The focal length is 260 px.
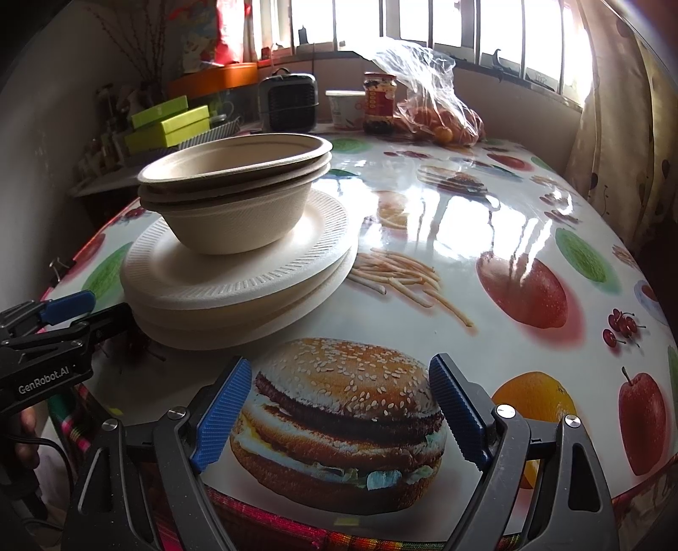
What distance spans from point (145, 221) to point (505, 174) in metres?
0.516

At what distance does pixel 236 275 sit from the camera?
0.134 m

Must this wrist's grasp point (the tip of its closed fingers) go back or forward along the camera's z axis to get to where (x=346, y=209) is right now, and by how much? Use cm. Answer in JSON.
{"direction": "forward", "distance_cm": 4.9}

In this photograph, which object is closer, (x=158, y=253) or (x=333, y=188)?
(x=158, y=253)

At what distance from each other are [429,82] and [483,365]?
1.883ft

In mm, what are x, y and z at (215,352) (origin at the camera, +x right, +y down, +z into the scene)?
(-66, 35, 127)

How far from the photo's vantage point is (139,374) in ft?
0.375

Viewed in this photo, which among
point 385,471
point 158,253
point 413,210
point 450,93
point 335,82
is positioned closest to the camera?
point 385,471

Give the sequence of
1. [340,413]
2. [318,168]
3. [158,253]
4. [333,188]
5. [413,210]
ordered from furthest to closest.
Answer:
[333,188], [413,210], [158,253], [318,168], [340,413]

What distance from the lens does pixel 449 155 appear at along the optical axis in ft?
1.208

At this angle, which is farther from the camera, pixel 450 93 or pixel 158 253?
pixel 450 93

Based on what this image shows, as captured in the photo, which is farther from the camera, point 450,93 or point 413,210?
point 450,93

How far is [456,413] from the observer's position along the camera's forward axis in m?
0.078

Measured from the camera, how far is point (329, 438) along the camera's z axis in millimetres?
96

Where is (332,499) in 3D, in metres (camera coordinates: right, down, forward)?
(-0.002, 0.083, 0.077)

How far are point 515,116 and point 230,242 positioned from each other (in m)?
0.811

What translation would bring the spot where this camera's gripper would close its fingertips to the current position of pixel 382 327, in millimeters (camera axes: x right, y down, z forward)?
(22, -15, 8)

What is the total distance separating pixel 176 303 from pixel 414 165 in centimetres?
32.6

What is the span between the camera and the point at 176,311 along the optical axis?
10.3 cm

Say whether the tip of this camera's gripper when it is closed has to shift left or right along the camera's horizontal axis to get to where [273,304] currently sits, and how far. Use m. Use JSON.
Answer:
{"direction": "left", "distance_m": 0.031}

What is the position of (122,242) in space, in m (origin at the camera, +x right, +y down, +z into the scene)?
(-0.246, -0.052, 0.220)

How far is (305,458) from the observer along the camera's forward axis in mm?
90

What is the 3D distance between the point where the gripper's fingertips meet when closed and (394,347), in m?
0.028

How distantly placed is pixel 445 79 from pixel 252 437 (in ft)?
2.244

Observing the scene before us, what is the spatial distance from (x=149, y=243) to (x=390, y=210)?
8.11 inches

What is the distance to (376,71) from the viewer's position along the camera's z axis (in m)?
0.555

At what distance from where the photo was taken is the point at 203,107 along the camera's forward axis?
483mm
